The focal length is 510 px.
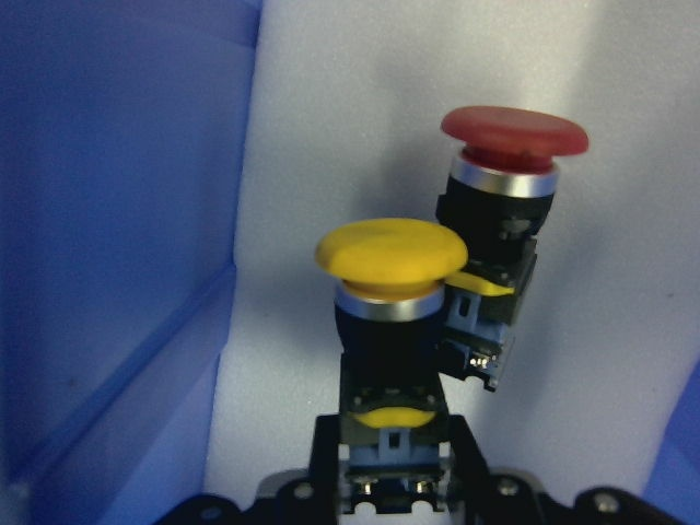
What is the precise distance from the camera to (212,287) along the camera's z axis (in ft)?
0.567

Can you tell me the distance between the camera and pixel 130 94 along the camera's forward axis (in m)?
0.100

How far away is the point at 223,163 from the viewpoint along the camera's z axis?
163mm

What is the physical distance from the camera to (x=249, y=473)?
224mm

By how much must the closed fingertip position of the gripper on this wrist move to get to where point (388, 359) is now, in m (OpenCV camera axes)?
(-0.002, -0.034, -0.027)

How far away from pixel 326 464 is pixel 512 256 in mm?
75

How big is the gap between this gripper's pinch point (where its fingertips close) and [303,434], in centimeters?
6.7

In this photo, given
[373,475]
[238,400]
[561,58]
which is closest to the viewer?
[373,475]

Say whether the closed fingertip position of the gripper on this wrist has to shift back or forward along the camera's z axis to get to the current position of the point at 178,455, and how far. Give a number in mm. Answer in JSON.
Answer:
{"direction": "forward", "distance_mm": 19}

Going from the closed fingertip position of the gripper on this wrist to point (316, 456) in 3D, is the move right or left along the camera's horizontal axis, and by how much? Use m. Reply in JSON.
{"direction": "left", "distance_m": 0.021}

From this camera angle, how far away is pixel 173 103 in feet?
0.390

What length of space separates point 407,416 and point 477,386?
8.0cm

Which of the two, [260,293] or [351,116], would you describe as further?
[260,293]

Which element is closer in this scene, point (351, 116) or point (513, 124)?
point (513, 124)

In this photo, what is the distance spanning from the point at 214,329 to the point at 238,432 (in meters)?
0.059

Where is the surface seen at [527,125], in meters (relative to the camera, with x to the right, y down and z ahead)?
(0.046, -0.036, 0.136)

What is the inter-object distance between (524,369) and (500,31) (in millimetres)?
124

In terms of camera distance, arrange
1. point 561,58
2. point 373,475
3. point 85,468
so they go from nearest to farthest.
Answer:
point 85,468 → point 373,475 → point 561,58

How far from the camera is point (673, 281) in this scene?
18.4 cm

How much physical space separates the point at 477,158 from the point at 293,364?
0.113 m

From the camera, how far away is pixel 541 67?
0.164 metres

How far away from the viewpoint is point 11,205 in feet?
0.244

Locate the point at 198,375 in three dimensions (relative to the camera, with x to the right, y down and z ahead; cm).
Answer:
(-5.7, 4.2, 18.2)

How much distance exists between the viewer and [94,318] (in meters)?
0.104

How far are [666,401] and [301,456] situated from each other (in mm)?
151

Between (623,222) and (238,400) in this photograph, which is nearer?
(623,222)

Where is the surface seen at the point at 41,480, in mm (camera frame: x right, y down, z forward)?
(-59, 42, 94)
